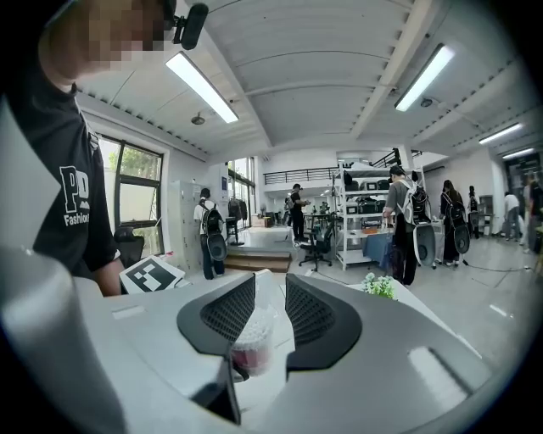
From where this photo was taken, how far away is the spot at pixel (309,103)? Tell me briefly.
Roughly 1.67 m from the viewpoint.

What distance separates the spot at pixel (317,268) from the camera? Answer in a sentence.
The depth is 2.29 m.

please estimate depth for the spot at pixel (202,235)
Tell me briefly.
2.01 m.

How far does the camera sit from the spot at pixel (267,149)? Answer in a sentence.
It's roughly 2.83 m from the lens.

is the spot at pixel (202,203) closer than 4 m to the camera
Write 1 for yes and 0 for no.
1

